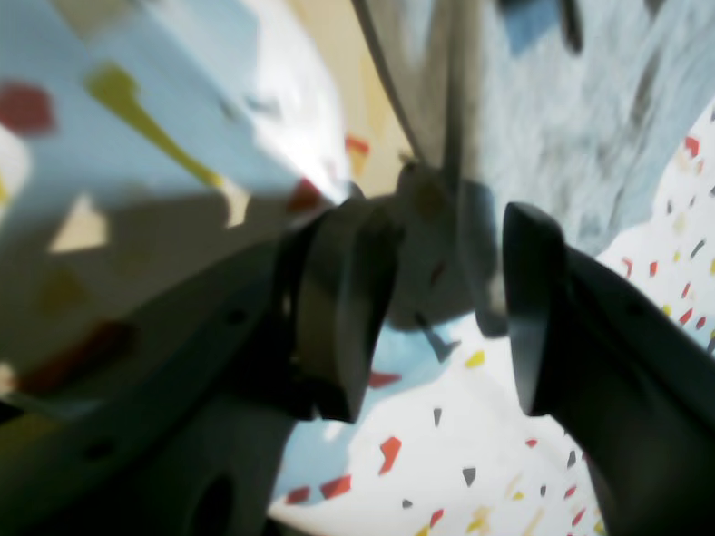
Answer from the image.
distance from camera to the spot at pixel (708, 321) (mm) = 275
depth reading for the spot at pixel (198, 384) (mm) = 70
line length the spot at pixel (486, 390) to the spot at pixel (7, 65) (mm) = 165
the spot at pixel (469, 187) camera depth (mm) = 144
the spot at pixel (436, 218) or the spot at pixel (7, 65) farther away = spot at pixel (436, 218)
